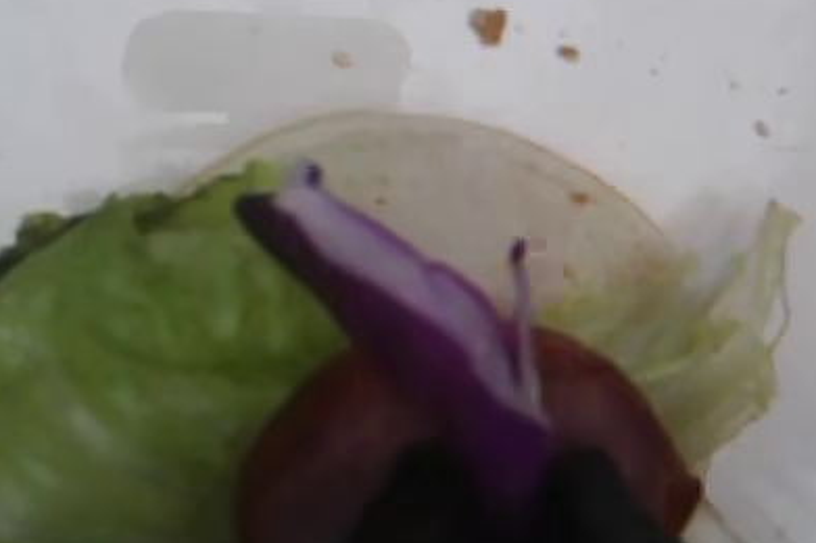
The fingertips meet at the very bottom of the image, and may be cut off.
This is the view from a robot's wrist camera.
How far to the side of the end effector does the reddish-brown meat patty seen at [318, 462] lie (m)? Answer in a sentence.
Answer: Taken left-right from the claw, the reddish-brown meat patty seen at [318, 462] is located 0.022m to the left.
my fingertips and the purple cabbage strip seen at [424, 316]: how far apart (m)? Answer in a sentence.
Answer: From the end effector fingertips to the purple cabbage strip seen at [424, 316] it is 0.029m.
